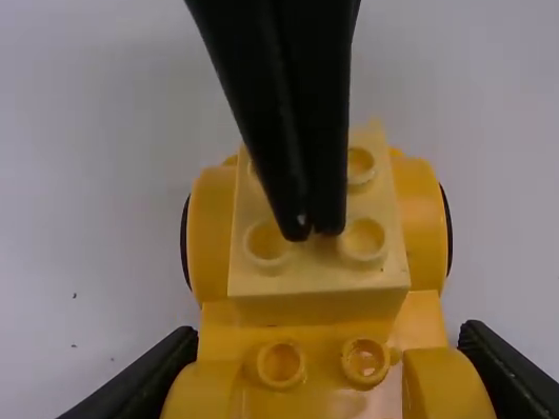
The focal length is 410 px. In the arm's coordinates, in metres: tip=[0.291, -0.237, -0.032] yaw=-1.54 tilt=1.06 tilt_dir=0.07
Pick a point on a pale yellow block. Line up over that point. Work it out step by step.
Pale yellow block: at (318, 277)
Where the gripper would land: (329, 347)
Error right in the image ~ 0.000 m
Error up in the image ~ 0.004 m
Image right, in the arm's axes = (cos(yaw), sin(yaw)) = (cos(-1.54), sin(-1.54)) = (0.031, -1.000)
Image up, in the arm's axes = (-sin(yaw), cos(yaw)) = (1.000, 0.031)
Move = error right * image right + error up * image up = 0.000 * (0.031, -1.000) + 0.004 * (1.000, 0.031) = (0.004, 0.000) m
New position = tip + move = (0.291, -0.237) + (0.004, 0.000) = (0.295, -0.237) m
Length of the move = sqrt(0.004**2 + 0.000**2) = 0.004 m
Lined up to begin with (within 0.02 m)? 0.004 < 0.02, so yes
